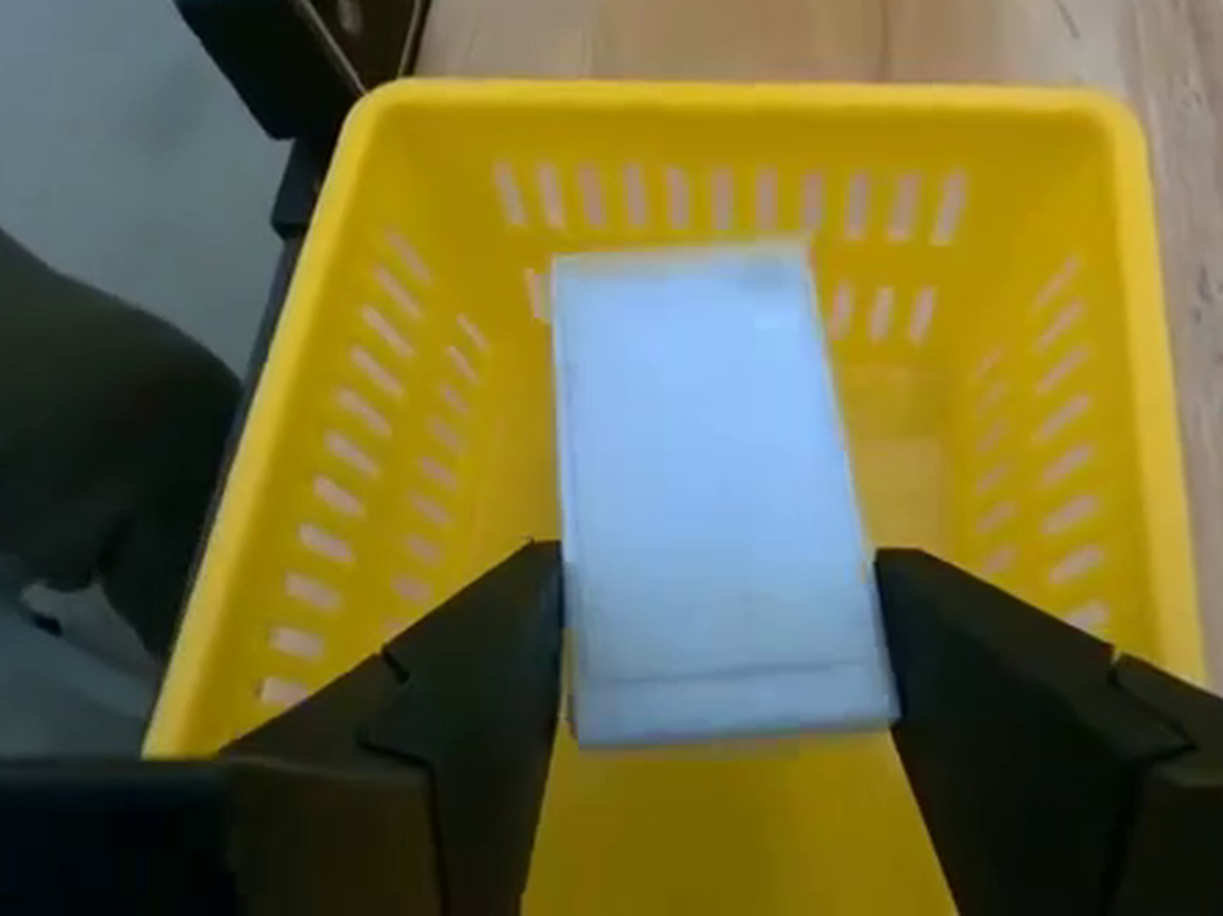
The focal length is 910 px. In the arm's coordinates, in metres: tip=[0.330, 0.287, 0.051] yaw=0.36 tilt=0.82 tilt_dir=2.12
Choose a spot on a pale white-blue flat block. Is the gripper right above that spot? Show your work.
Pale white-blue flat block: at (706, 485)
Spot straight below the gripper: (715, 579)
Offset right in the image ≈ 0.001 m
Offset up in the image ≈ 0.007 m
Image right, in the arm's axes = (cos(yaw), sin(yaw)) = (cos(0.36), sin(0.36)) = (0.936, 0.352)
Image up, in the arm's axes = (-sin(yaw), cos(yaw)) = (-0.352, 0.936)
Move = offset right · image right + offset up · image up = 0.001 · (0.936, 0.352) + 0.007 · (-0.352, 0.936) = (-0.002, 0.007) m
New position = tip + move = (0.330, 0.287) + (-0.002, 0.007) = (0.328, 0.294) m
Distance to move = √((-0.002)² + 0.007²) = 0.007 m
Lined up (within 0.02 m)? 0.007 < 0.02, so yes
